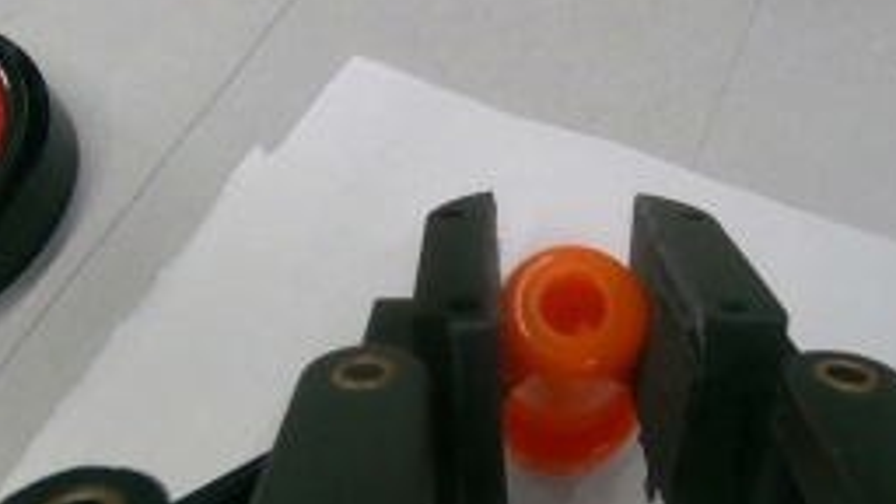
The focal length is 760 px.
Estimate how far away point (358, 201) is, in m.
0.14
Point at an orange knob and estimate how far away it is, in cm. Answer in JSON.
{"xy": [575, 295], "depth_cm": 10.1}
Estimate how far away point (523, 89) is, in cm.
14.9
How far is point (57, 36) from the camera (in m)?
0.16
